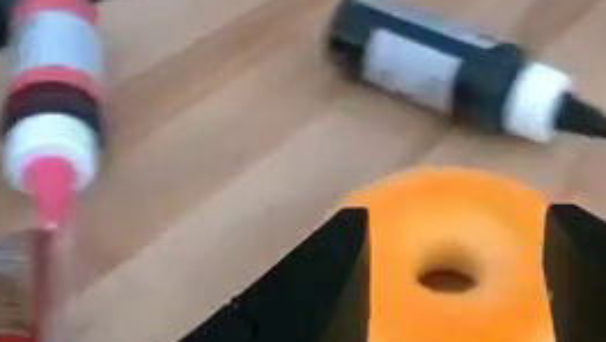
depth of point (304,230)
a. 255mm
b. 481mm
a
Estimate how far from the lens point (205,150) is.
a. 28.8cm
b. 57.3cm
a
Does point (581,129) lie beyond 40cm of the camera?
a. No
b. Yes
a
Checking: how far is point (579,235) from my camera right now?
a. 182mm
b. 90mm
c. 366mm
b
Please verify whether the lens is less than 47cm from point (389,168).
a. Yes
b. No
a
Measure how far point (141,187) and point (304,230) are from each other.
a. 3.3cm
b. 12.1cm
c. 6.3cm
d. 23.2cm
c
